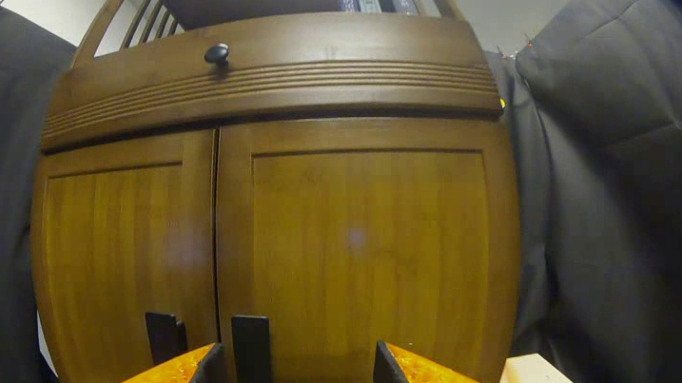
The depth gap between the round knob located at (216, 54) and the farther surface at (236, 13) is 0.38 m.
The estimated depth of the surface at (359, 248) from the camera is 0.24 m.
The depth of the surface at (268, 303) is 0.24 m.
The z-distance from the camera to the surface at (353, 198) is 0.25 m.
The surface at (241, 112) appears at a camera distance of 0.26 m.
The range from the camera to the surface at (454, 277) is 0.24 m.
